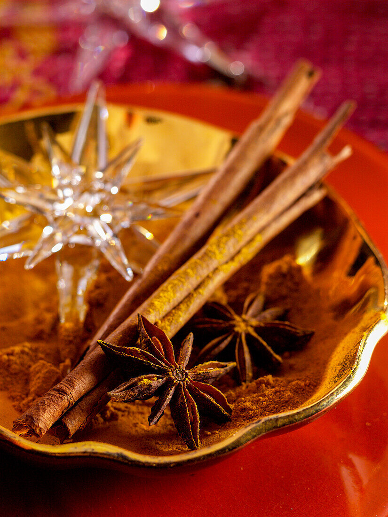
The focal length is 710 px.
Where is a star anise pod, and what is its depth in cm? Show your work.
Position in the image: (170, 381)
Edge pixels: (99, 341), (226, 420)
Size in pixels = sqrt((226 - 99)^2 + (420 - 341)^2) = 150 px
Physical size: about 2.5 cm
Distance from the camera = focal length * physical size / size in pixels = 710 * 2.5 / 150 = 11.8 cm
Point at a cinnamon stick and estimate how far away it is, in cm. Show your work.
Position in the image: (194, 273)
Edge pixels: (19, 433), (352, 107)
Size in pixels = sqrt((352 - 19)^2 + (433 - 107)^2) = 466 px
Physical size: about 9.0 cm
Distance from the camera = focal length * physical size / size in pixels = 710 * 9.0 / 466 = 13.7 cm
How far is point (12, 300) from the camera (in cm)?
13.9
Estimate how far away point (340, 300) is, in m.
0.14
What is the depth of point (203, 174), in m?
0.17
